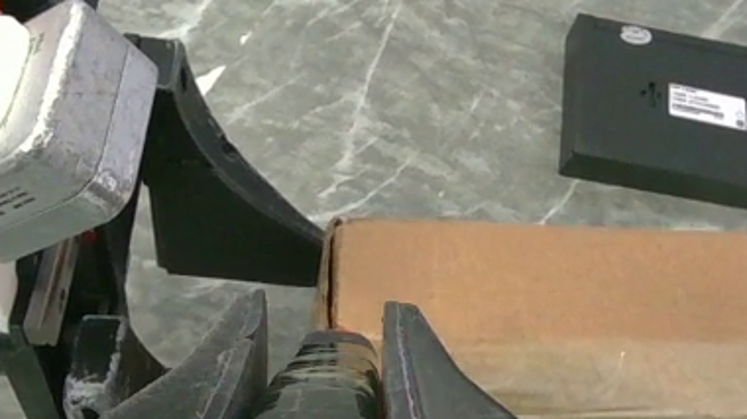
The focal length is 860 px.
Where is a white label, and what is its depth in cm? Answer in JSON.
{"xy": [702, 107], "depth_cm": 48.9}
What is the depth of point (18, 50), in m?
0.165
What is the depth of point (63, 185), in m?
0.159
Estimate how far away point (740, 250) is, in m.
0.271
